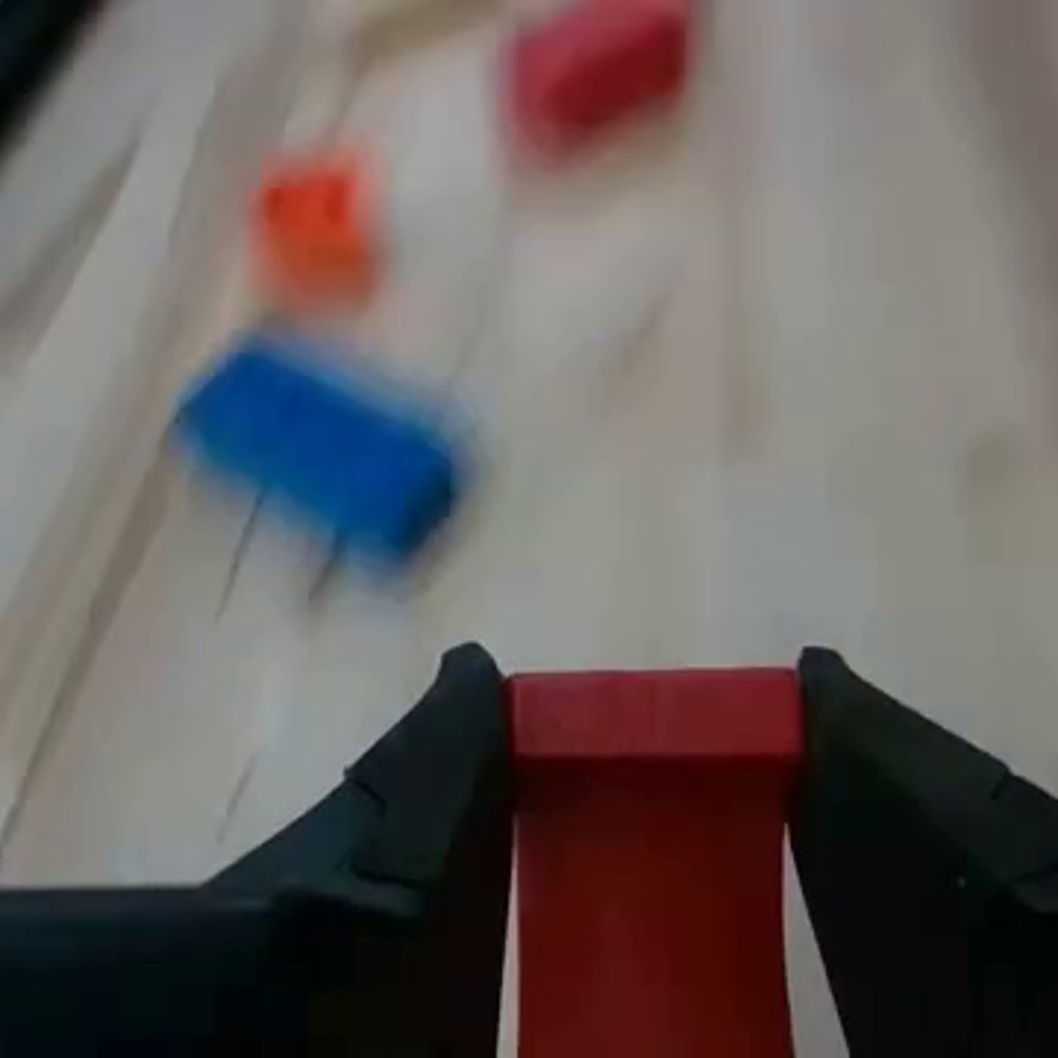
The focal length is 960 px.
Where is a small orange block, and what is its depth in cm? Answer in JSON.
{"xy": [318, 254], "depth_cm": 26.0}
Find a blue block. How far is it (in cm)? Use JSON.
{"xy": [304, 430], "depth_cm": 20.7}
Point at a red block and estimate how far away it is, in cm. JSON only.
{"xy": [598, 60], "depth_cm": 28.7}
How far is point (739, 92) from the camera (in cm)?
30.1
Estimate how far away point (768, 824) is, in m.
0.10
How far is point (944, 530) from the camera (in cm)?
21.0
